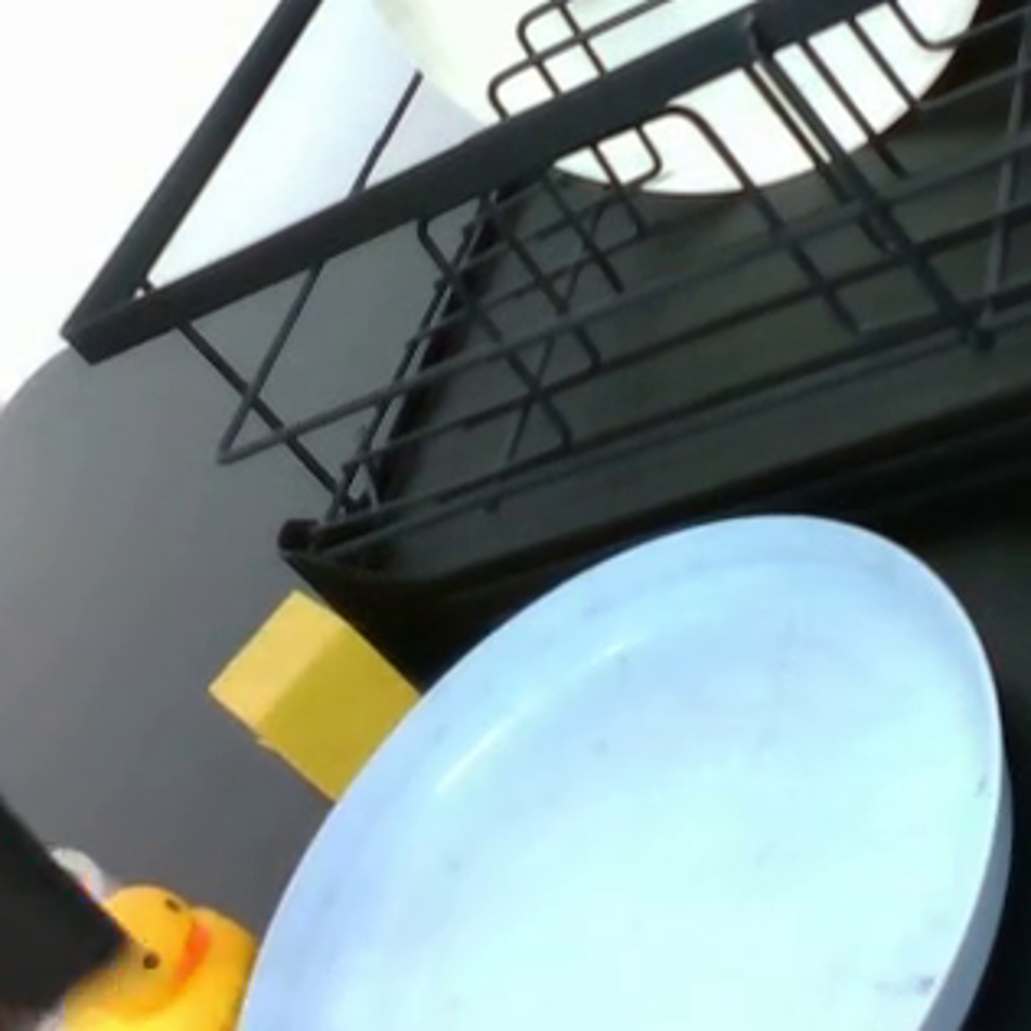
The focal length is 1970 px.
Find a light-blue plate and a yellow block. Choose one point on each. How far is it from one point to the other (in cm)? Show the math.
Light-blue plate: pixel (654, 820), depth ≈ 44.2 cm
Yellow block: pixel (311, 683), depth ≈ 52.0 cm
Difference in the image plane ≈ 8.8 cm
Depth difference = 52.0 - 44.2 = 7.8 cm
Distance = sqrt(difference in the image plane^2 + depth difference^2) = sqrt(8.8^2 + 7.8^2) = 11.8 cm
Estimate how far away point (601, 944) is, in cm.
42.6
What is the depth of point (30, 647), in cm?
67.4
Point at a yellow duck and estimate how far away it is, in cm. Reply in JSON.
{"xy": [161, 964], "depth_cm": 47.0}
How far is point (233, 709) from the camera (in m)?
0.52
